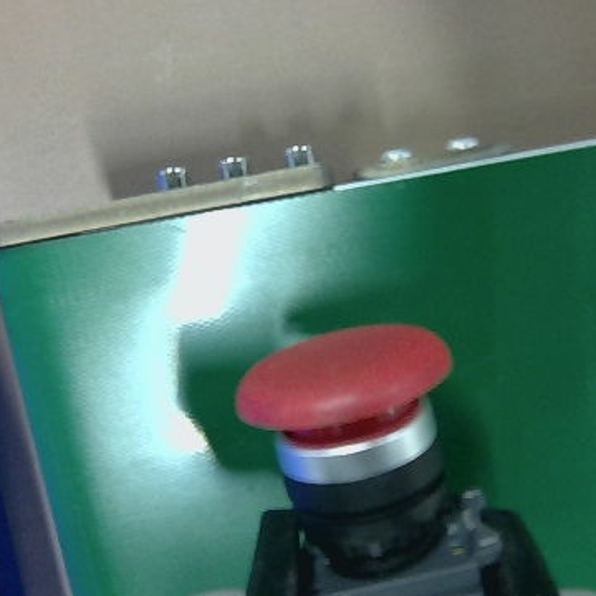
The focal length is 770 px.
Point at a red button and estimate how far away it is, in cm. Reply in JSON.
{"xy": [343, 376], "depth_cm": 13.3}
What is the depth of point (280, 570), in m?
0.131
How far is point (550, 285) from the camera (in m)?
0.169
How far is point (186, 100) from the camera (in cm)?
23.1
